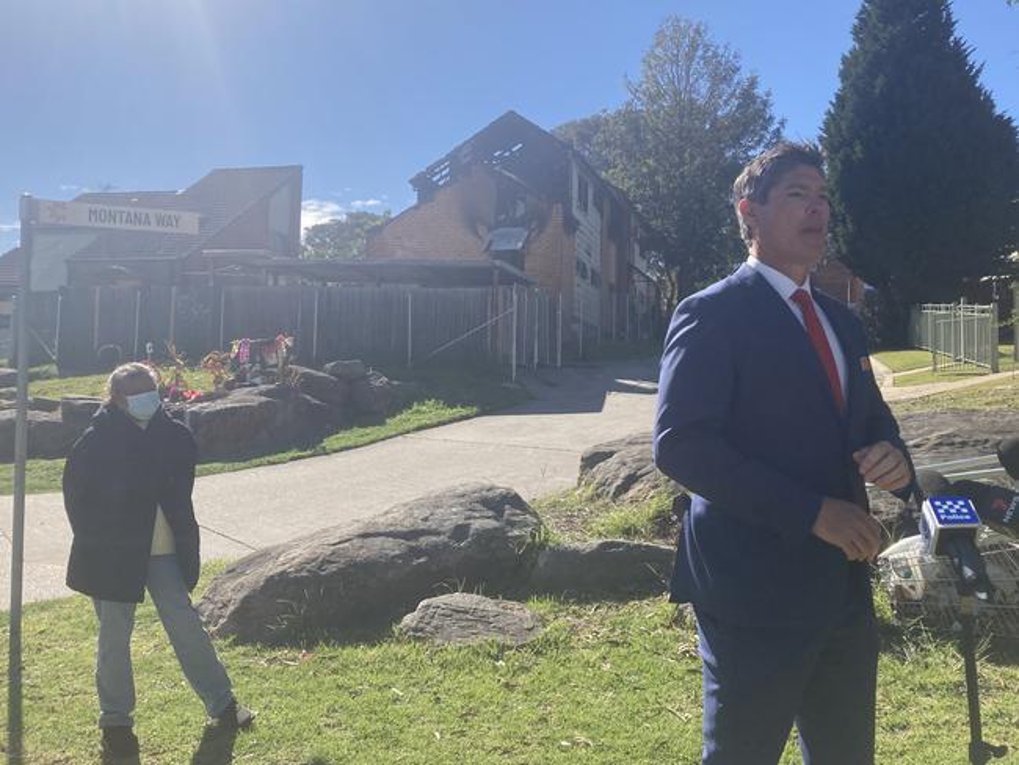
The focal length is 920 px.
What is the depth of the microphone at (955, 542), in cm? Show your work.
Edge pixels: (941, 474), (961, 596)
Actual size parallel to the image plane ≈ 27.7 cm
Size in the image = √((961 − 941)² + (596 − 474)²) = 124 px
Distance = focal length × actual size ÷ size in the image = 920 × 27.7 ÷ 124 = 205.5 cm
